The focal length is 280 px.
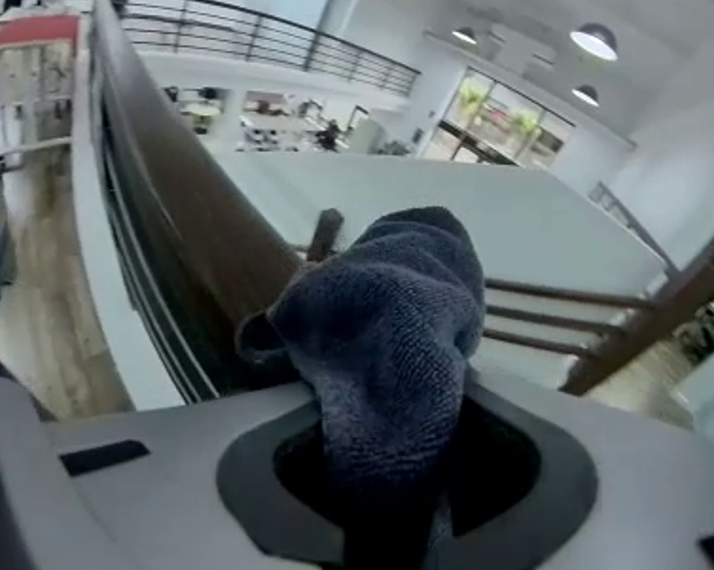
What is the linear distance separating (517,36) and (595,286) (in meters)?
5.498

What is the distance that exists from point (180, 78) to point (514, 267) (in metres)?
4.850

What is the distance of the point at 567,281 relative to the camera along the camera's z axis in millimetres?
1233

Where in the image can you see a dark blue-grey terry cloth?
(381,322)

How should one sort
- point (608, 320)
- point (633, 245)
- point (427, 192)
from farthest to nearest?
point (427, 192), point (608, 320), point (633, 245)

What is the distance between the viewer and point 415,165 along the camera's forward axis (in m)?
1.594

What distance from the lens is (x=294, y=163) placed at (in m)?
2.335

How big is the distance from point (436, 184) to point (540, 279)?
2.643 ft

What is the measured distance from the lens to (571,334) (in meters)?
1.309

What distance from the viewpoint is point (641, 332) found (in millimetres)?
972

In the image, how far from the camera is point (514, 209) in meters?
1.293

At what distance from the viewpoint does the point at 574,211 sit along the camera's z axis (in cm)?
109.2

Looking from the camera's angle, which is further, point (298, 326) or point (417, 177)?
point (417, 177)

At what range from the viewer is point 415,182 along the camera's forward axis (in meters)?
1.634

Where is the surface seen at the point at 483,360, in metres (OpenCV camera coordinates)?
(0.775, 0.500, 1.681)

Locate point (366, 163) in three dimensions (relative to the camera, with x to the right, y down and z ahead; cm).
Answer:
(4.4, -81.7, 183.2)

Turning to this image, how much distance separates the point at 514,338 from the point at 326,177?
1747 mm

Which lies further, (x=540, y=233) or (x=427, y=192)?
(x=427, y=192)
